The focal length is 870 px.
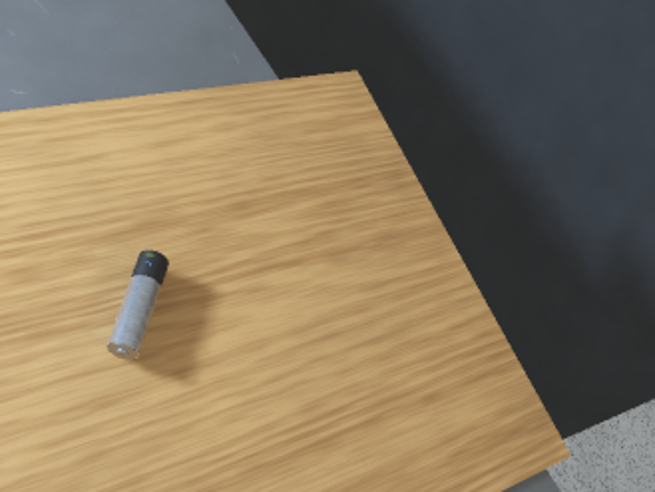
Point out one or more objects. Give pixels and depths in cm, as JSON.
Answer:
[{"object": "battery", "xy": [138, 305], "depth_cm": 37.0}]

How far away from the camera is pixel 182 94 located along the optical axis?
461 millimetres

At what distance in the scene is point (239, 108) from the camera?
476mm

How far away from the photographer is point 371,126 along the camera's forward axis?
1.699 ft

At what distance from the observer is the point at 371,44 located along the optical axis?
3.019 ft

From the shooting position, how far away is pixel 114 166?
1.370 feet

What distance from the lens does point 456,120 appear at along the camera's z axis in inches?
34.41

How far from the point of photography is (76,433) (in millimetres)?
343
